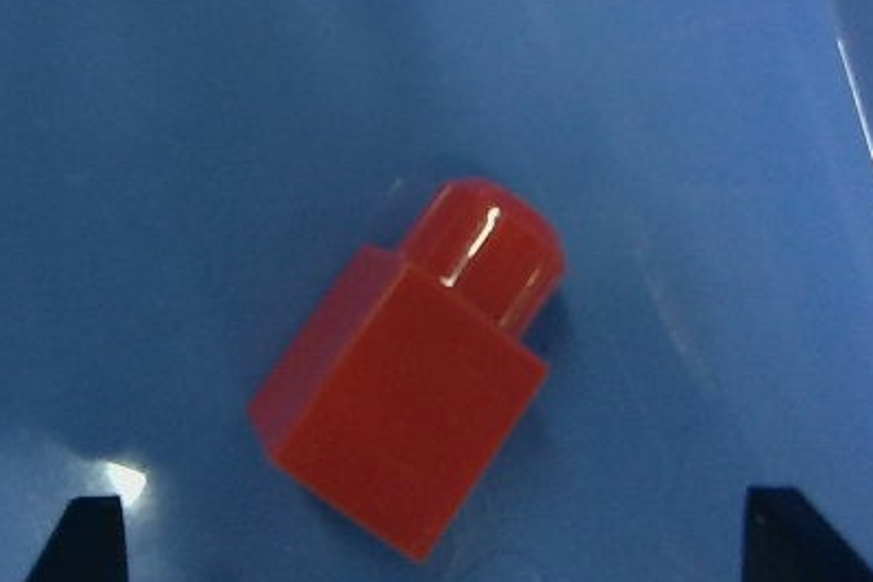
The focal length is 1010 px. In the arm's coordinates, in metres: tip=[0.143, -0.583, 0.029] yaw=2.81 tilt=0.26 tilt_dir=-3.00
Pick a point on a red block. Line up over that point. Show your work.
Red block: pixel (410, 377)
Where the gripper would land: (424, 509)
Error right in the image ≈ -0.002 m
Error up in the image ≈ 0.021 m
Image right, in the arm's axes = (cos(yaw), sin(yaw)) = (cos(2.81), sin(2.81)) = (-0.946, 0.326)
Image up, in the arm's axes = (-sin(yaw), cos(yaw)) = (-0.326, -0.946)
Move = error right · image right + error up · image up = -0.002 · (-0.946, 0.326) + 0.021 · (-0.326, -0.946) = (-0.005, -0.021) m
Target = tip + move = (0.143, -0.583) + (-0.005, -0.021) = (0.138, -0.604) m
Length of the move = √((-0.005)² + (-0.021)²) = 0.022 m
Lined up before the move (within 0.02 m)? 0.022 ≥ 0.02, so no
